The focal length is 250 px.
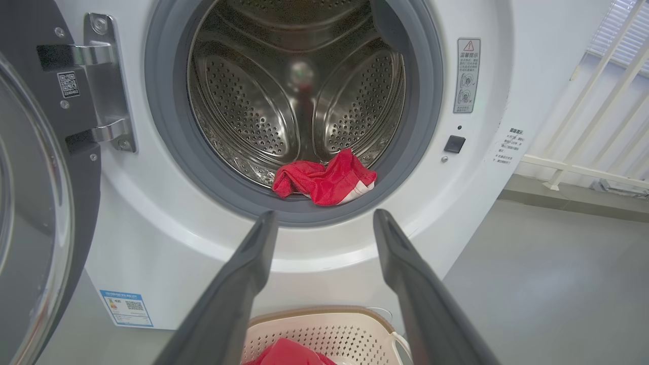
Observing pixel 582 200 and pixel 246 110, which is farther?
pixel 582 200

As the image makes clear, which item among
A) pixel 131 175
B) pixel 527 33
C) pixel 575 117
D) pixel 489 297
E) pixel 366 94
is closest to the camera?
pixel 527 33

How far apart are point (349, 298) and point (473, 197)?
0.259 m

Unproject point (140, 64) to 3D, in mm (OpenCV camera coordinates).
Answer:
(-183, -110, 238)

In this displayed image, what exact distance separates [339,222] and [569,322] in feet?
2.634

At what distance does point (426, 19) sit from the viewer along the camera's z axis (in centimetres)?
23.6

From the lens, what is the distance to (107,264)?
349mm

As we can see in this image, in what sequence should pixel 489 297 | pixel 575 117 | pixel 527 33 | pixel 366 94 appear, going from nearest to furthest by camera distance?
pixel 527 33
pixel 366 94
pixel 489 297
pixel 575 117

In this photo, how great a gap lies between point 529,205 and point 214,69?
4.898 feet

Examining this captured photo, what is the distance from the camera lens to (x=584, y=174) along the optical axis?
1.241 m

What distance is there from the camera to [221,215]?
1.119 feet

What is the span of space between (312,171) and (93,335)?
0.508 metres

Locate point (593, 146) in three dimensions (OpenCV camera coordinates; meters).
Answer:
(1.359, -0.145, 1.172)

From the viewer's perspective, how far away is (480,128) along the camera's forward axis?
299mm

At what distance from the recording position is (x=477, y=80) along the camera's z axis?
27.3cm

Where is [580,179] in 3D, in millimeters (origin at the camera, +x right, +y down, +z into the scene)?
(1411, 21, 1291)

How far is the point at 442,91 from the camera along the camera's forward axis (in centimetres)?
27.8

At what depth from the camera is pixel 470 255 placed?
0.832 m

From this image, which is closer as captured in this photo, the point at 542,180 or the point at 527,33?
the point at 527,33

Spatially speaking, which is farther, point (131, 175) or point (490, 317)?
point (490, 317)

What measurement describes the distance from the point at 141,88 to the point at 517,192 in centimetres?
150.5

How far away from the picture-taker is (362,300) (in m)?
0.432

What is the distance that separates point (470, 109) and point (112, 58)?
1.257ft
